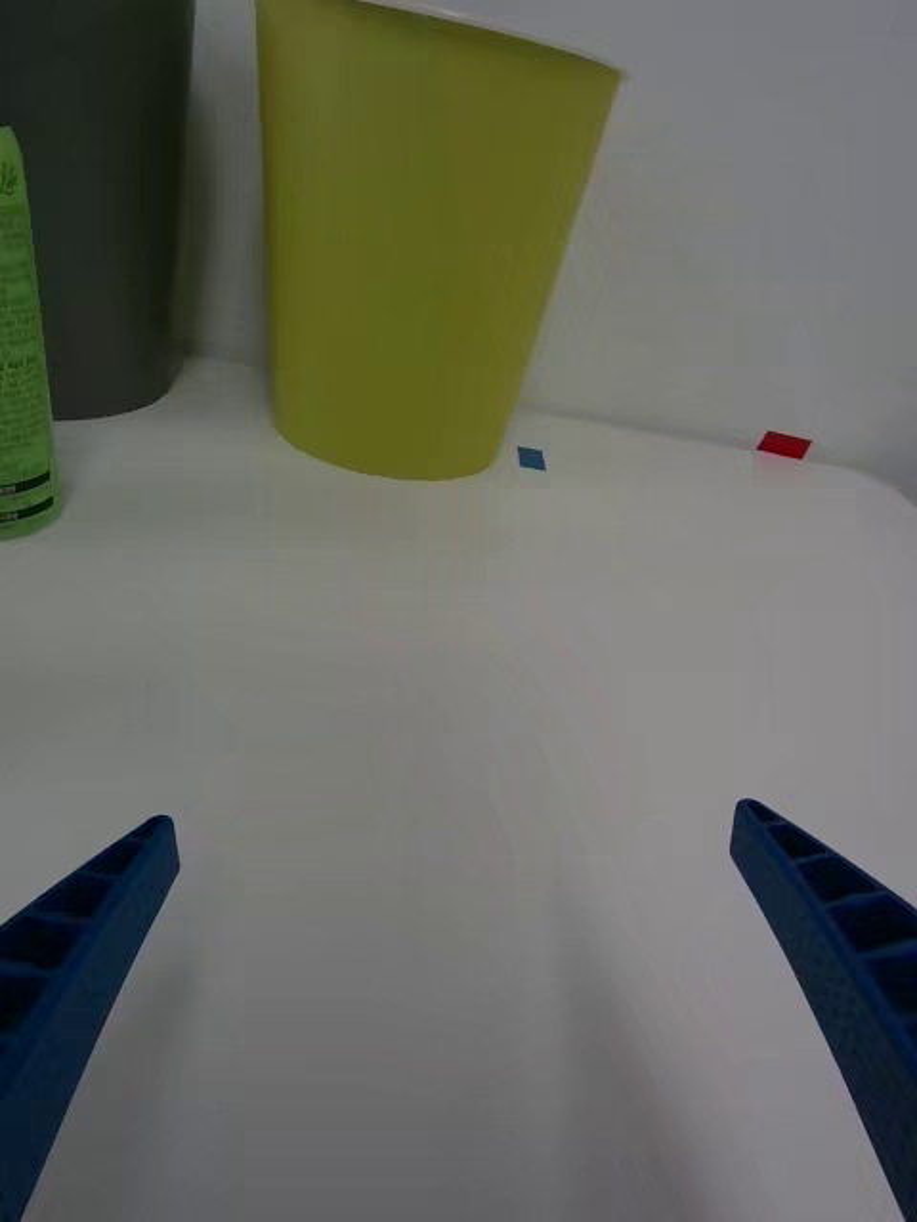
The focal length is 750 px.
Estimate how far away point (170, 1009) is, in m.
0.185
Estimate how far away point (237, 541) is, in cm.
37.1
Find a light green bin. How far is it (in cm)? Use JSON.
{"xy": [423, 251], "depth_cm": 38.4}
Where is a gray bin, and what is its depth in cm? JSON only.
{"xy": [98, 210], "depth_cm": 39.2}
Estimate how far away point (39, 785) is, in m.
0.232
